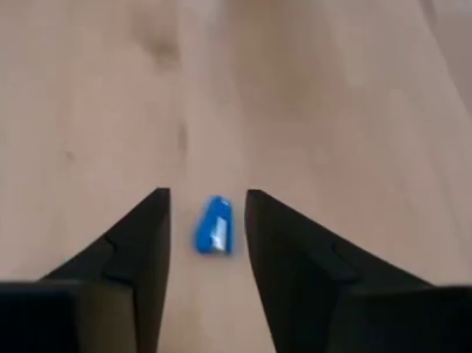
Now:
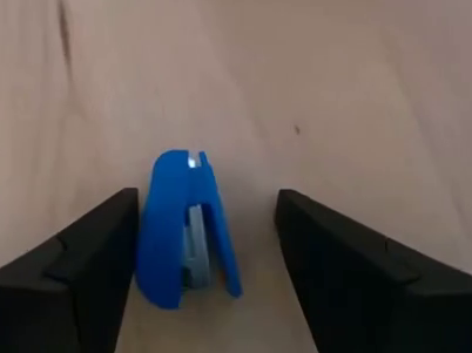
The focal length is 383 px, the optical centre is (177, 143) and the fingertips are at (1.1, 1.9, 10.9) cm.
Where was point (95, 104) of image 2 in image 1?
[192, 171]
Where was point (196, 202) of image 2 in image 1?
[222, 216]
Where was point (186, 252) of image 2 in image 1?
[212, 231]
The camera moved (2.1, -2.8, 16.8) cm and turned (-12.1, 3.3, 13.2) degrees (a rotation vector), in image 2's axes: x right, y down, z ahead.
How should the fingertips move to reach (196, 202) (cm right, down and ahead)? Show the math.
In image 1: (222, 216)
Lens distortion: small
Corrected for the turn = (222, 216) rotated by (12.1, -3.3, -13.2) degrees = (205, 125)
Shift in y = 125 - 202 = -77 px
Pixels from centre = 125 - 143 = -18 px
Depth = (focal length * move down - pixels from centre * move ahead) / shift = (383 * (-2.8) - (-18) * 16.8) / (-77) = (-1072.4 - (-302.4)) / (-77) = -770 / (-77) = 10.0 cm
Right of the camera = (x - centre x) * depth / focal length = (196 - 177) * 10.0 / 383 = 0.5 cm
Down from the camera = (y - centre y) * depth / focal length = (202 - 143) * 10.0 / 383 = 1.5 cm
Offset = (right, down, depth) - fingertips = (0.5, 1.5, 10.0) - (1.1, 1.9, 10.9) = (-0.6, -0.4, -0.9) cm
Is that point where the fingertips would close? yes
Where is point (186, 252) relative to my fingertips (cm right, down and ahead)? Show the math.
In image 1: (212, 231)
Lens distortion: small
Corrected for the turn = (212, 231) rotated by (12.1, -3.3, -13.2) degrees = (199, 142)
Shift in y = 142 - 252 = -110 px
Pixels from centre = 142 - 143 = -1 px
Depth = (focal length * move down - pixels from centre * move ahead) / shift = (383 * (-2.8) - (-1) * 16.8) / (-110) = (-1072.4 - (-16.8)) / (-110) = -1055.6 / (-110) = 9.6 cm
Right of the camera = (x - centre x) * depth / focal length = (186 - 177) * 9.6 / 383 = 0.2 cm
Down from the camera = (y - centre y) * depth / focal length = (252 - 143) * 9.6 / 383 = 2.7 cm
Offset = (right, down, depth) - fingertips = (0.2, 2.7, 9.6) - (1.1, 1.9, 10.9) = (-0.9, 0.8, -1.3) cm
Is that point where the fingertips would close? yes
